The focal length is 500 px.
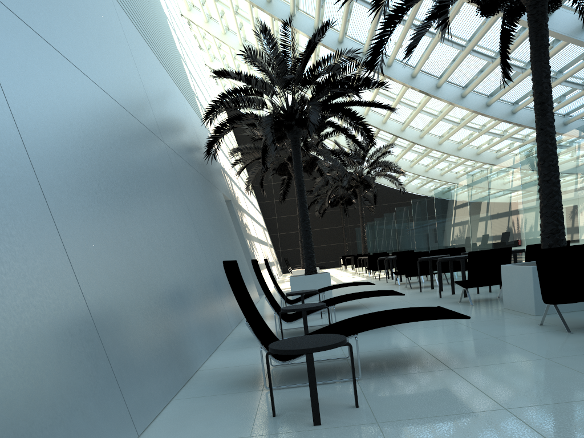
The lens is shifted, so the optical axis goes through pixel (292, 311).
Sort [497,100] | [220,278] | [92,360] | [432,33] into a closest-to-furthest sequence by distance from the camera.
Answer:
[92,360], [220,278], [432,33], [497,100]

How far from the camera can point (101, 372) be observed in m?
3.23

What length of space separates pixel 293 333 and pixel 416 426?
4.41m

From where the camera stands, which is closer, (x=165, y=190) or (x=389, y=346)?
(x=389, y=346)

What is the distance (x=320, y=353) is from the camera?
5.66 metres

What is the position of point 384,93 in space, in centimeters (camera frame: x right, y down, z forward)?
(385, -911, 2080)

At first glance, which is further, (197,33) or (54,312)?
(197,33)

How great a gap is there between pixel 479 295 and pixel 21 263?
840 cm

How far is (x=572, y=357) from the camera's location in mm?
4207

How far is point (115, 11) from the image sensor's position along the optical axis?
782cm

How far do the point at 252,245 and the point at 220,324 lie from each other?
11511 millimetres

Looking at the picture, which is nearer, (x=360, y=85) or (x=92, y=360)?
(x=92, y=360)

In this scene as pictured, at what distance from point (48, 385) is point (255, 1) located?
18730mm

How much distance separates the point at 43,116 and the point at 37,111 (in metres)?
0.08

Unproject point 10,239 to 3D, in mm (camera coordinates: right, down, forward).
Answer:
(-1533, -391, 2709)

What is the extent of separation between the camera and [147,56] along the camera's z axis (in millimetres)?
9403

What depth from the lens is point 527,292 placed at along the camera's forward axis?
6589 millimetres

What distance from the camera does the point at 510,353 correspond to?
4599mm

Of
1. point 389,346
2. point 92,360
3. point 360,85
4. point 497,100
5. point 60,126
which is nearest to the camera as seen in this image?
point 92,360

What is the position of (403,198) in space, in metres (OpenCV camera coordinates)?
(8.20, -8.34, 36.58)

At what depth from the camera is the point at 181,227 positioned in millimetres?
7195

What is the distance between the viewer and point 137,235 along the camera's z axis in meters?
5.00

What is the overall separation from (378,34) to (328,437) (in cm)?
678
